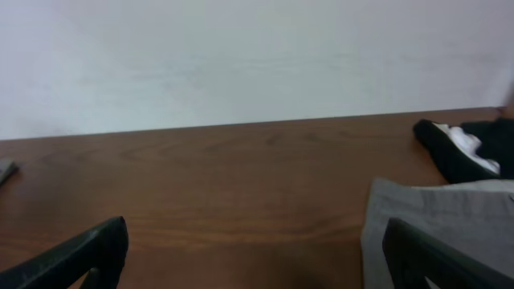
Prompt: Exercise: find the lateral displacement from the fingertips to the darker grey fabric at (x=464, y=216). (in millimeters)
Response: right 297mm

Prompt: Would the gripper still be short of the darker grey fabric after advancing 400mm in the direction it points?
Response: no

